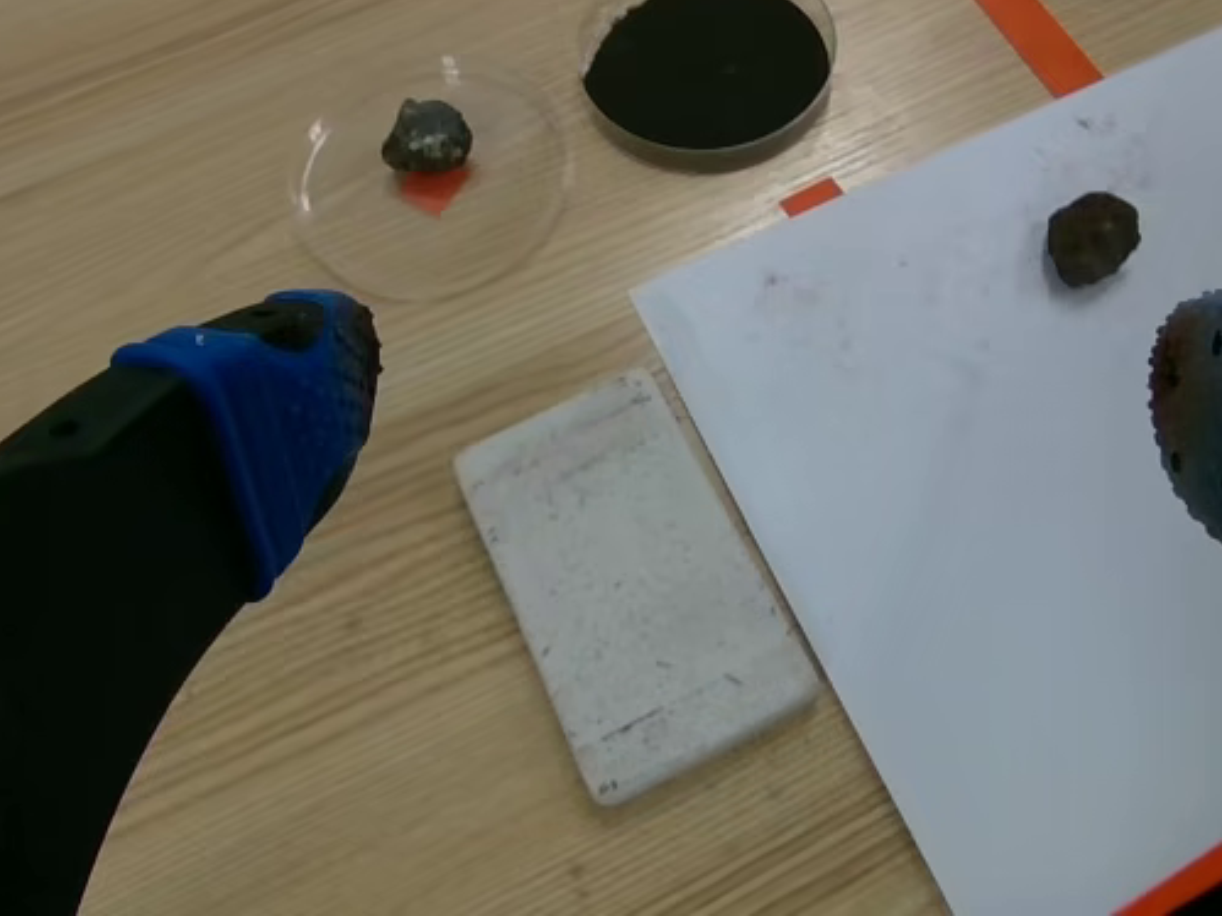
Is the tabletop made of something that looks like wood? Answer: Yes, it has a light wood grain.
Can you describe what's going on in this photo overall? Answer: A gripper with dark fingers, one with a bright blue cover, is held over a light wooden table. On the table are two shallow round dishes, a pale rectangular slab and a large sheet of white paper. One dark rocky lump sits in a dish and another rests on the paper.
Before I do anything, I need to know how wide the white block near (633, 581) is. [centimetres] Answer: 6.2 cm
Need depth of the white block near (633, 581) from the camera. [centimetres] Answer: 25.0 cm
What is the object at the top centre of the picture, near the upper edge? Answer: It is a clear round dish filled with a black, powdery-looking material.
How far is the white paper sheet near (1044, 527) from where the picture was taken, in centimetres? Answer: 26.2 cm
